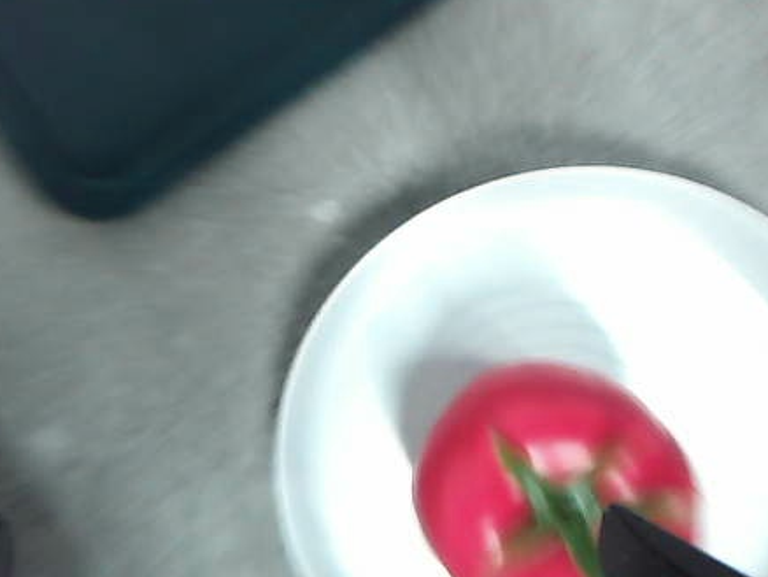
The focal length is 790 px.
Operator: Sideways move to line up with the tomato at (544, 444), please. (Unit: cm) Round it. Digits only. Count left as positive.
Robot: -6
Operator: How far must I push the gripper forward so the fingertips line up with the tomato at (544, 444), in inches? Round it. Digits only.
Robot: 3
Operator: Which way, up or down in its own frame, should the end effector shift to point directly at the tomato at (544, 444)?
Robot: down
